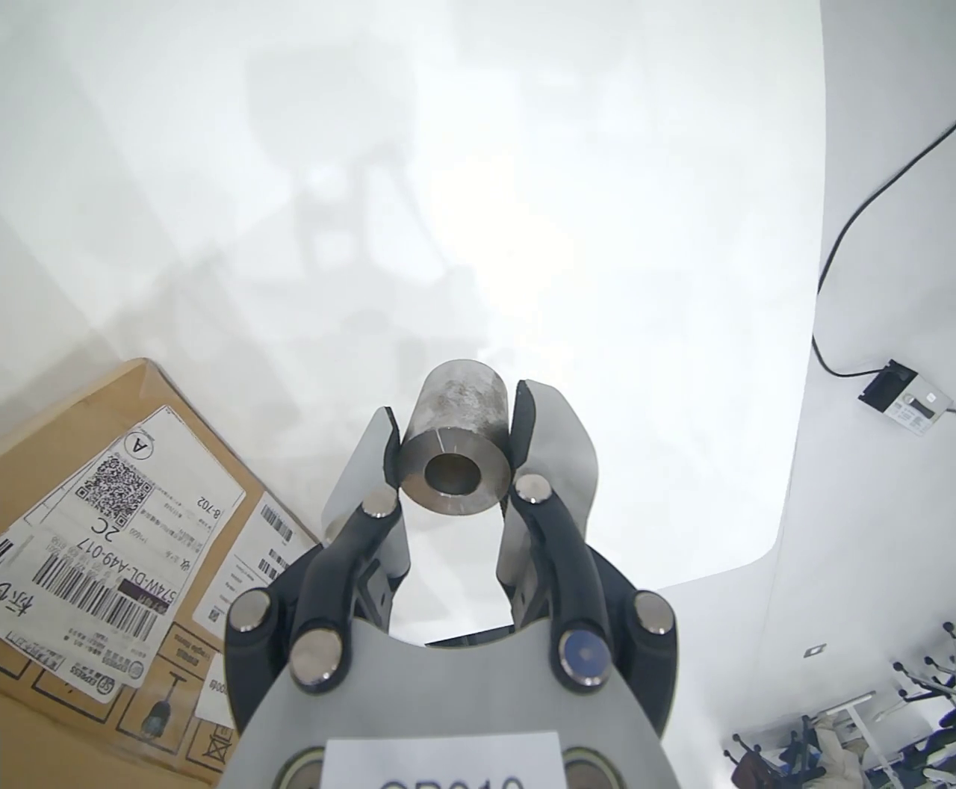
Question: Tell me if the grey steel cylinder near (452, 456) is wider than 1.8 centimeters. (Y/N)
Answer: Y.

